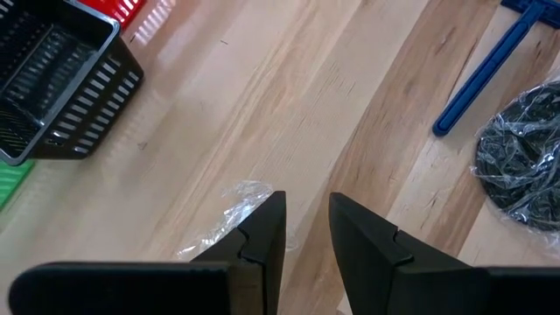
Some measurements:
> quick check: the dark round disc @ (523,159) or the slatted black bin @ (54,87) closer to cam?
The dark round disc.
> Check whether the distance from the camera to the flat blue toothbrush @ (486,70) exceeds 390 millimetres.
No.
> Please determine how far apart the dark round disc @ (523,159) and the point at (303,228) are.
131 millimetres.
